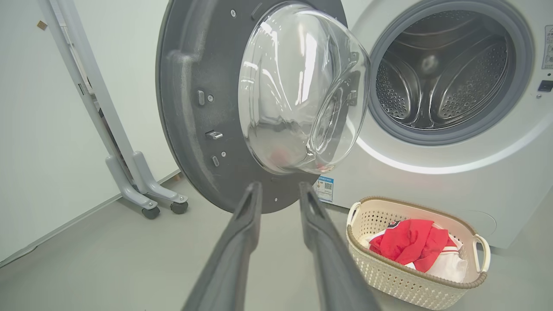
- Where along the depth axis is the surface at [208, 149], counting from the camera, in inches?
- Roughly 10 in from the viewpoint.
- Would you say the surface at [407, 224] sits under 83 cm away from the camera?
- yes
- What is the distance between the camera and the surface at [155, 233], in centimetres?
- The depth is 72 cm.
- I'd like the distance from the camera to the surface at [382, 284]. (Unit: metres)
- Somewhere near 0.45 m.
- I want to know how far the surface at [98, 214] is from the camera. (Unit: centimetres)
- The surface at [98, 214] sits about 83 cm away.
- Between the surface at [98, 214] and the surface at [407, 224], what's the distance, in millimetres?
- About 1089 mm.
